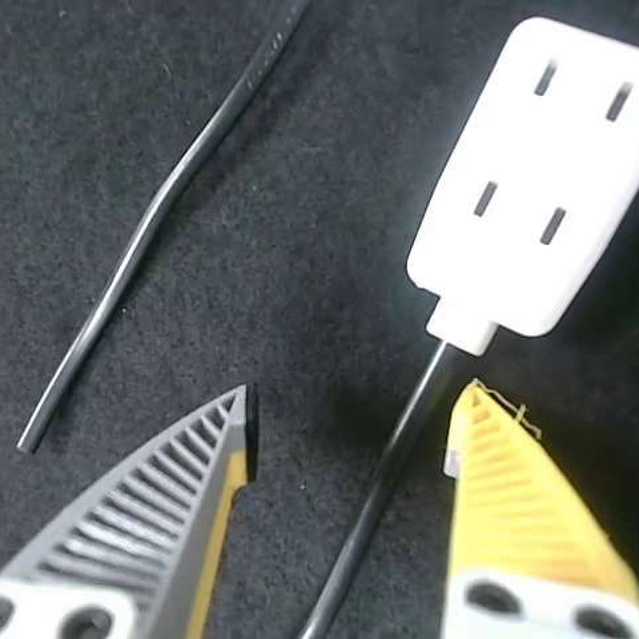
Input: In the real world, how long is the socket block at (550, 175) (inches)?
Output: 2.3 in.
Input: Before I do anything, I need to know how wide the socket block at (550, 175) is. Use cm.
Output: 3.0 cm.
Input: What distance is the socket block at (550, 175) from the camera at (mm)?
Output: 103 mm.
